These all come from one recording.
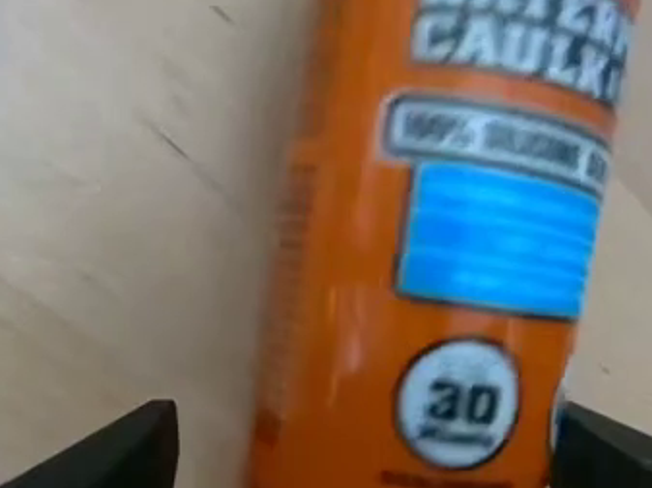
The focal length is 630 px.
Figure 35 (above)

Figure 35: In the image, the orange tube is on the right.
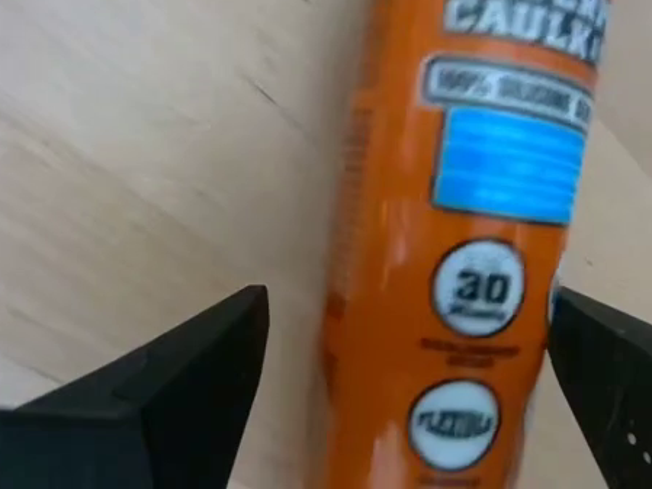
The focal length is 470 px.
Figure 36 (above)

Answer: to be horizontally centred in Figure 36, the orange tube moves left.
